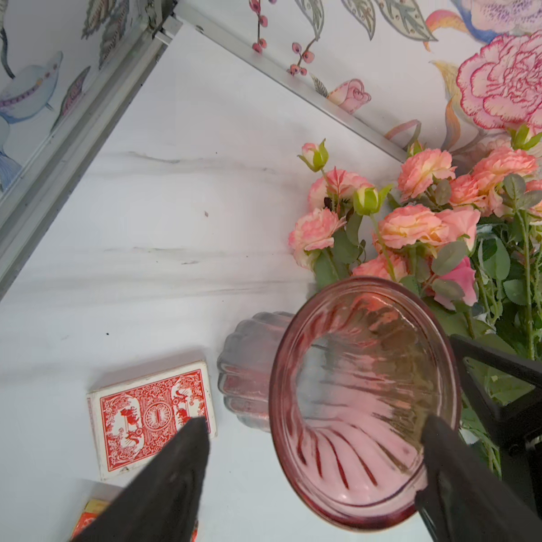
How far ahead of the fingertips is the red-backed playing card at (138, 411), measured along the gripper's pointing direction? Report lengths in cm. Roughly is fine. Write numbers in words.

Twelve centimetres

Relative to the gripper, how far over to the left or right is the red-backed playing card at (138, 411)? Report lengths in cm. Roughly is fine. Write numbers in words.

Fifteen centimetres to the left

